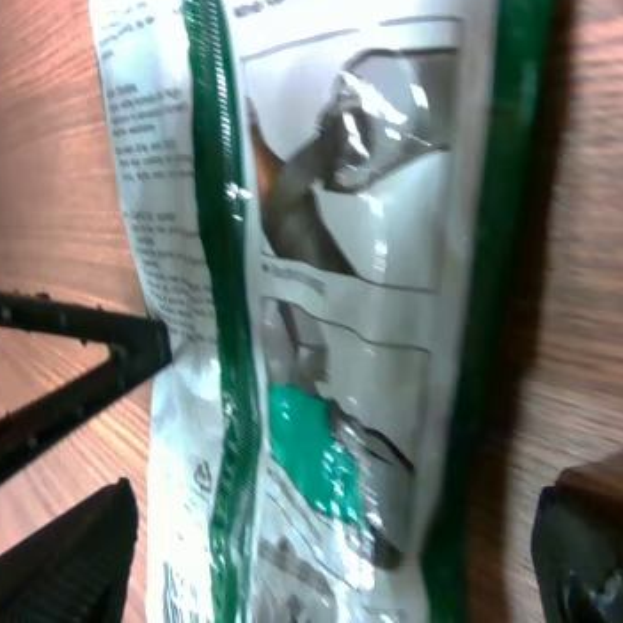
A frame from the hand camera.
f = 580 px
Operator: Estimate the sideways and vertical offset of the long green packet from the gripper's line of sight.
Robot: I'd say 0.3 centimeters left and 6.1 centimeters up.
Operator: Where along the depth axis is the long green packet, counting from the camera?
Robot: Its depth is about 9.7 centimeters.
